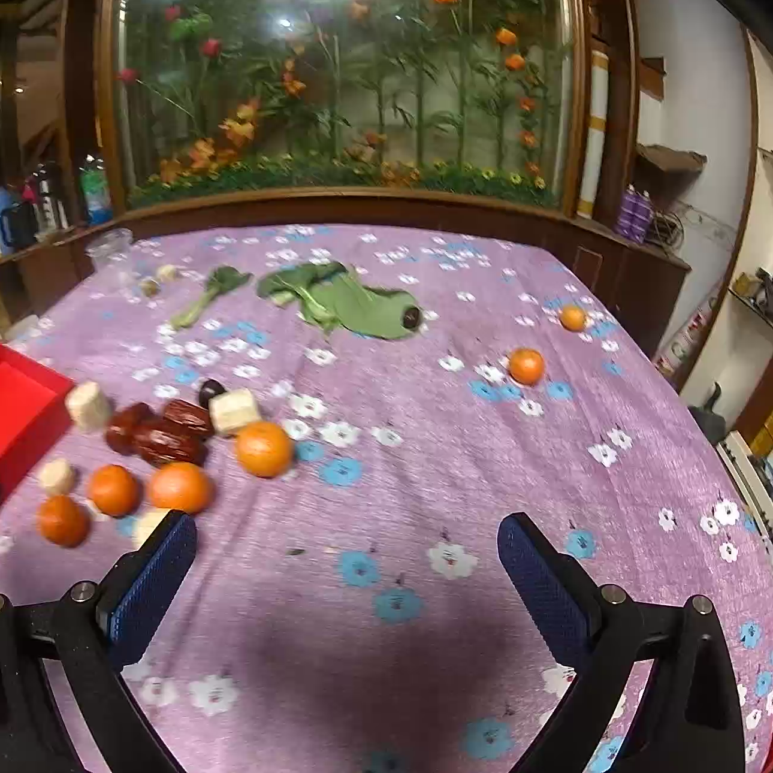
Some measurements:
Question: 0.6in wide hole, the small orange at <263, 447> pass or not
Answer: No

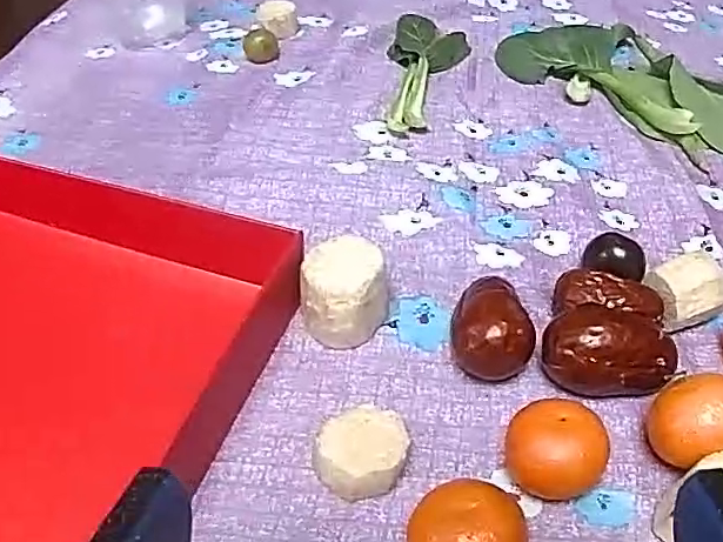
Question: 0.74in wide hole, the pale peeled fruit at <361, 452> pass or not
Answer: No

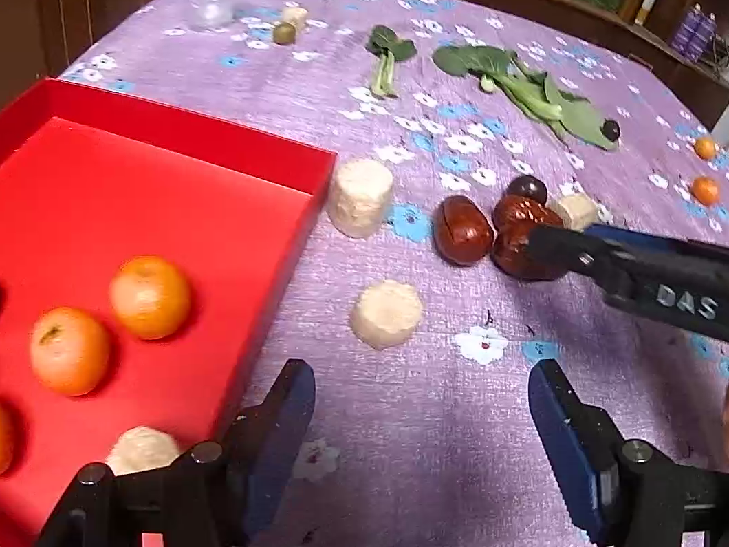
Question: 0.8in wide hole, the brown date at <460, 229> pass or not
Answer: No

